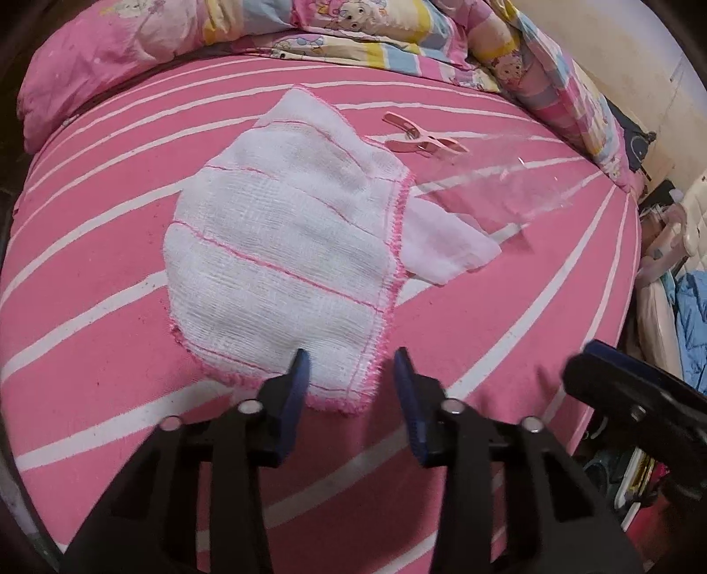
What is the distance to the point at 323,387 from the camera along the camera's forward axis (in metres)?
0.11

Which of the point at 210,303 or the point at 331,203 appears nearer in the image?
the point at 210,303

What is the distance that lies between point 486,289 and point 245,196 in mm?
161

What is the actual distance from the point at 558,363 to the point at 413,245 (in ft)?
0.49

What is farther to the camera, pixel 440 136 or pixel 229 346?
pixel 440 136

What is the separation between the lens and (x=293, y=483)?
0.315 ft

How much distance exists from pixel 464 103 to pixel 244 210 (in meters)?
0.43

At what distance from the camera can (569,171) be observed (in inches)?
14.80

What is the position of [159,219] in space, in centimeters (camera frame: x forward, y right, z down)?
(13.6, -12.1, -4.3)

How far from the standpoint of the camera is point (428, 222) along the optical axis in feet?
0.56

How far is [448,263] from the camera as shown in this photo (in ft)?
0.57

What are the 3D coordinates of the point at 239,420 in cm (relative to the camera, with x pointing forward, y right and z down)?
(7.0, -3.4, 4.0)

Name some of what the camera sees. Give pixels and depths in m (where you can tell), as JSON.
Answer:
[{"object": "pink clothes peg", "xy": [420, 137], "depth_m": 0.226}, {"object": "clear plastic wrapper", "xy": [495, 186]}, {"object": "pink pillow", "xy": [110, 57]}, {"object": "pink striped bed sheet", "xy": [110, 353]}, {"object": "white tissue", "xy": [446, 247], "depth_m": 0.174}, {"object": "cartoon-print quilt", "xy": [376, 27]}]

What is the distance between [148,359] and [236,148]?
12.5 cm

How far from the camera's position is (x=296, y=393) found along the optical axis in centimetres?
9.2

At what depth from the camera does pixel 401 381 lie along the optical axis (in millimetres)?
104

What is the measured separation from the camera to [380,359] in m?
0.13

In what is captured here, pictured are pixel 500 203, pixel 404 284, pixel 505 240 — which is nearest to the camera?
pixel 404 284
